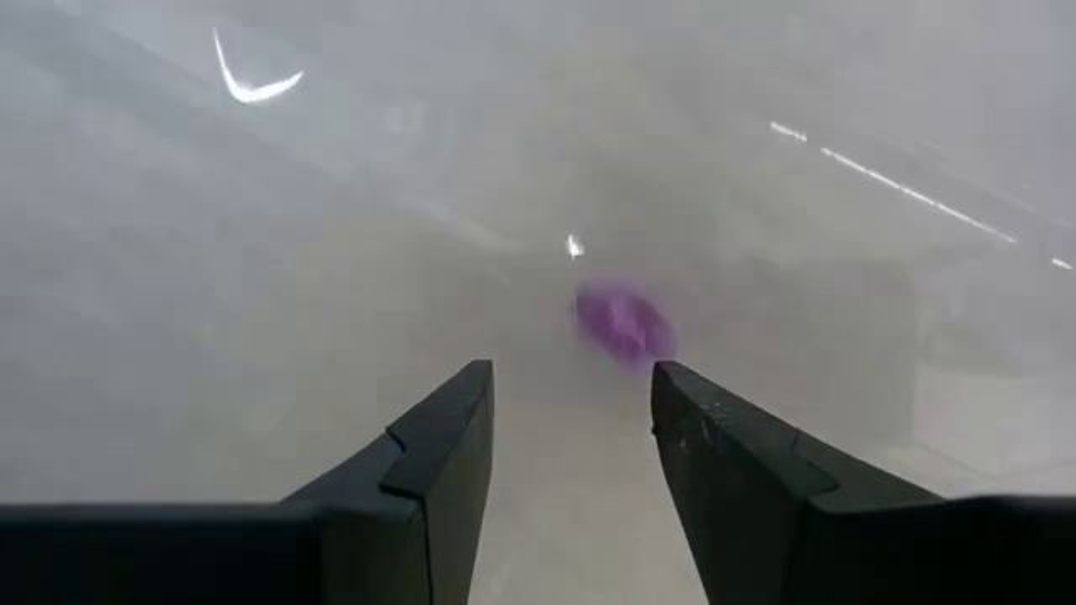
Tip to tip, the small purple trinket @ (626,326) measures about 2.4cm.
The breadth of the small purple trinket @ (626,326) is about 1.4cm.
